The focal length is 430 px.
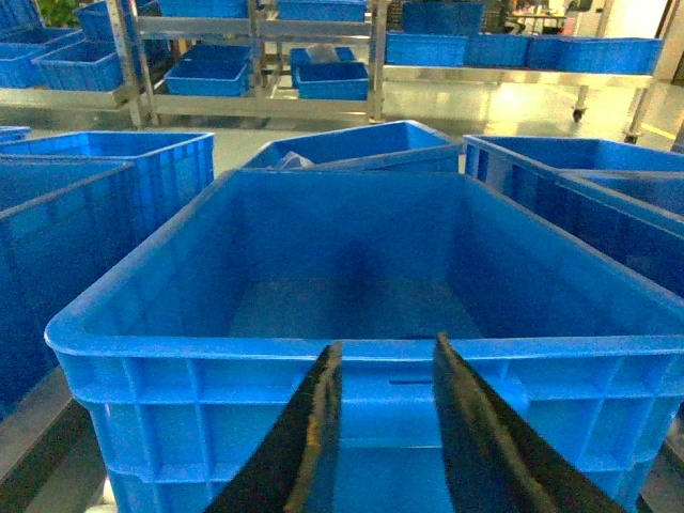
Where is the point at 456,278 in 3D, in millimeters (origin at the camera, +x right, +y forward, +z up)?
(141, 577, -16)

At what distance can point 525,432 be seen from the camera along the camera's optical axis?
0.231 feet

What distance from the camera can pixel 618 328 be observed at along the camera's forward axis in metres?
0.268

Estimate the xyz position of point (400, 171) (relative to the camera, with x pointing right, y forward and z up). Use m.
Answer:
(0.067, 0.593, 0.131)

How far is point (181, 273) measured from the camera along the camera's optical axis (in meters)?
0.334

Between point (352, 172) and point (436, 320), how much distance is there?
223 mm

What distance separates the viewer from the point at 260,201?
0.580m

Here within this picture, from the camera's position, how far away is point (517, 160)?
2.346 feet

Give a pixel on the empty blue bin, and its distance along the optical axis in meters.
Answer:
(353, 310), 0.553 meters

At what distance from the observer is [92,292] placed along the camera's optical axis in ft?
0.732

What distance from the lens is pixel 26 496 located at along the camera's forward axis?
0.305m

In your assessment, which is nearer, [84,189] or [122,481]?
[122,481]

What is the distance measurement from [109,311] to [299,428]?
190mm

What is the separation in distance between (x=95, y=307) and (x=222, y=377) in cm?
7.8

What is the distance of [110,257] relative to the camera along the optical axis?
54.2cm

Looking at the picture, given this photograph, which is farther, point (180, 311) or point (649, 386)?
point (180, 311)

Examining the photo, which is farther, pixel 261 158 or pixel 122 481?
pixel 261 158

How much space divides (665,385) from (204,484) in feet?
0.752
